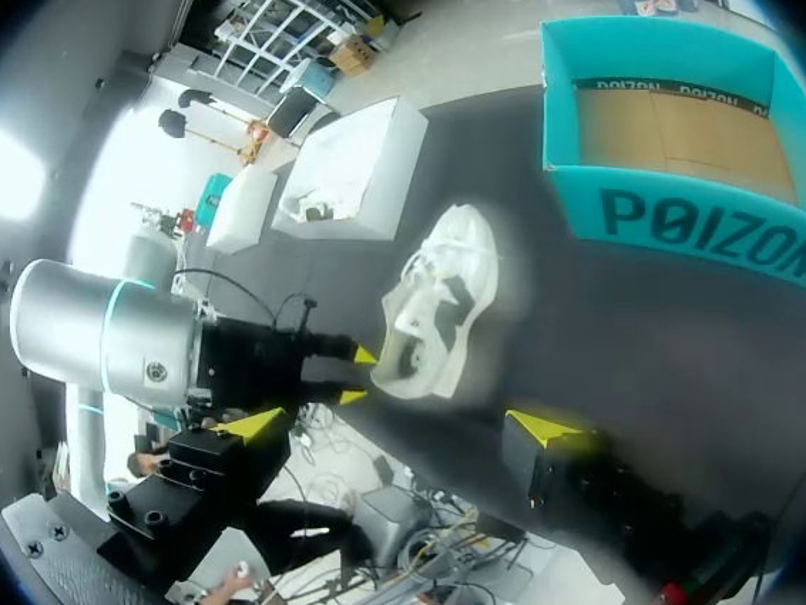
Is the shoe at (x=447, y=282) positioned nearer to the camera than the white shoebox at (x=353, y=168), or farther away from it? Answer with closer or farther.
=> closer
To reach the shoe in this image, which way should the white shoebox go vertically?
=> down
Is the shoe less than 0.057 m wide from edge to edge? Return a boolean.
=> False
